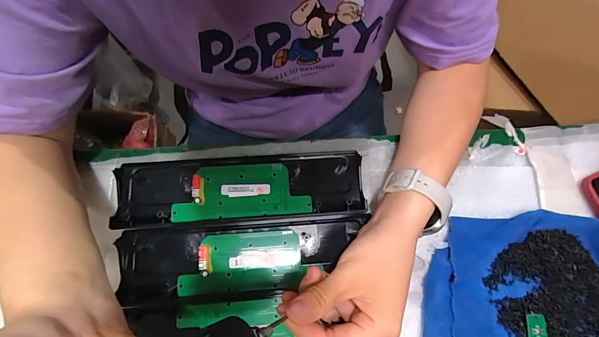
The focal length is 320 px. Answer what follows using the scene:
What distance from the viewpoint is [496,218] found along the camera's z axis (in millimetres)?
335

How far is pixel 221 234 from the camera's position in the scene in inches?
12.36

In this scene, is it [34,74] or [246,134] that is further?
[246,134]

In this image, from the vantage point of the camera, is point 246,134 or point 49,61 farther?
point 246,134

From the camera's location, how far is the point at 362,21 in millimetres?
283

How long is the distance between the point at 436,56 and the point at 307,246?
0.784 ft

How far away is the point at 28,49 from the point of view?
22.3cm

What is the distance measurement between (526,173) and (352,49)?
23.7 cm

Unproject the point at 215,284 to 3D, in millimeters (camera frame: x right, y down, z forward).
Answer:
(-80, 111, 302)

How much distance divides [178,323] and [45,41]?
0.253m

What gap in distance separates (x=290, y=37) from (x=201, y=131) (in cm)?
32.4

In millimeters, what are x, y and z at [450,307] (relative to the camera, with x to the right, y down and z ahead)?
(149, 137, 313)

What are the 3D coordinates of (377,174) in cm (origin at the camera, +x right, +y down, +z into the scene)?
(8.4, 0.6, 34.3)

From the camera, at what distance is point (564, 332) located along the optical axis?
12.20 inches

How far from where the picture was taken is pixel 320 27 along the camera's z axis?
279 millimetres

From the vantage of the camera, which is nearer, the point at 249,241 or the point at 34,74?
the point at 34,74

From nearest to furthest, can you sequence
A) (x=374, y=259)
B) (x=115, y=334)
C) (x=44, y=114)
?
(x=115, y=334), (x=374, y=259), (x=44, y=114)

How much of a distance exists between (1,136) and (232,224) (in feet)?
0.650

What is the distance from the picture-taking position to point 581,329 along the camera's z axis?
313mm

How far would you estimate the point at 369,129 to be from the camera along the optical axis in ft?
1.845

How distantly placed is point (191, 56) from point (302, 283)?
213 mm

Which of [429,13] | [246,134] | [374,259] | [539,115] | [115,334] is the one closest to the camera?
[115,334]

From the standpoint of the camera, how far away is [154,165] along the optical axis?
1.106ft
